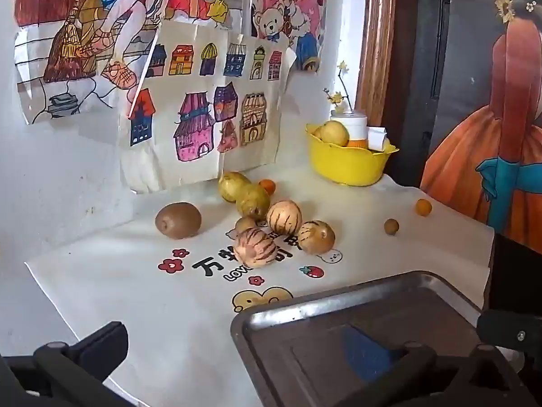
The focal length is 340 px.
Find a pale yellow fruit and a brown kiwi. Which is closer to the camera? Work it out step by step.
Pale yellow fruit: at (332, 131), depth ≈ 60.7 cm
Brown kiwi: at (177, 221), depth ≈ 43.9 cm
Compare the depths: 43.9 < 60.7
Closer to the camera: brown kiwi
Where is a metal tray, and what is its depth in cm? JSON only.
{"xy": [289, 345], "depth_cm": 31.1}
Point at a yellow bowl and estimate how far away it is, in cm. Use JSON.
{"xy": [349, 166], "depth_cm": 63.7}
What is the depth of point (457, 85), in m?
0.699
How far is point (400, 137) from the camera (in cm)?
88.4
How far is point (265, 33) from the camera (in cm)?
52.6
